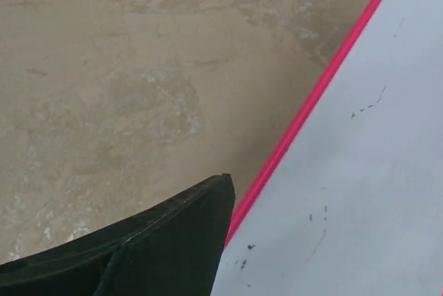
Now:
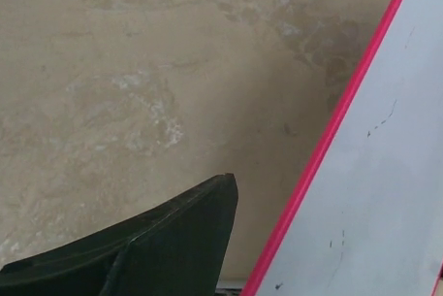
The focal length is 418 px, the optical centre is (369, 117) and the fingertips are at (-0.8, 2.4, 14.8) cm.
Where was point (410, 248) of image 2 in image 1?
[409, 242]
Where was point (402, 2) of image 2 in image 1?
out of view
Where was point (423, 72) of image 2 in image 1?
[417, 63]
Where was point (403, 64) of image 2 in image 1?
[392, 53]
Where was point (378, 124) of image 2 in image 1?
[364, 107]
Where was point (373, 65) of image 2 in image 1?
[355, 50]
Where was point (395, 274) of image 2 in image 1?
[391, 264]
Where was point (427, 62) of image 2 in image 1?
[421, 54]
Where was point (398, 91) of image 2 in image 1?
[387, 79]
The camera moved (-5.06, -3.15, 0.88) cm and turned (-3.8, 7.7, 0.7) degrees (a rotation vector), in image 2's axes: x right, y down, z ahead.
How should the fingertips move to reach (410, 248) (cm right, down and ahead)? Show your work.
In image 1: (409, 242)
Lens distortion: small
With the camera's turn undone = (409, 242) rotated by (3.8, -7.7, -0.7) degrees = (354, 212)
Shift in x = 354 - 410 = -56 px
Pixels from centre = 354 - 369 = -15 px
Depth = (focal length * move right - pixels from centre * move ahead) / shift = (418 * (-5.06) - (-15) * 0.88) / (-56) = (-2115.08 - (-13.2)) / (-56) = -2101.88 / (-56) = 37.5 cm
Right of the camera = (x - centre x) * depth / focal length = (410 - 369) * 37.5 / 418 = 3.7 cm
Down from the camera = (y - centre y) * depth / focal length = (248 - 117) * 37.5 / 418 = 11.8 cm
Offset = (right, down, depth) - fingertips = (3.7, 11.8, 37.5) - (-0.8, 2.4, 14.8) = (4.5, 9.4, 22.7) cm
Between the fingers? no
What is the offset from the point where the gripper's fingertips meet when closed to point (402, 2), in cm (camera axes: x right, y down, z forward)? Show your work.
In image 1: out of view, so can't triangulate
Depth ≈ 28.9 cm
Right of the camera = (x - centre x) * depth / focal length = (402 - 369) * 28.9 / 418 = 2.3 cm
Down from the camera = (y - centre y) * depth / focal length = (2 - 117) * 28.9 / 418 = -8.0 cm
Offset = (right, down, depth) - fingertips = (2.3, -8.0, 28.9) - (-0.8, 2.4, 14.8) = (3.1, -10.4, 14.1) cm
Between the fingers? no
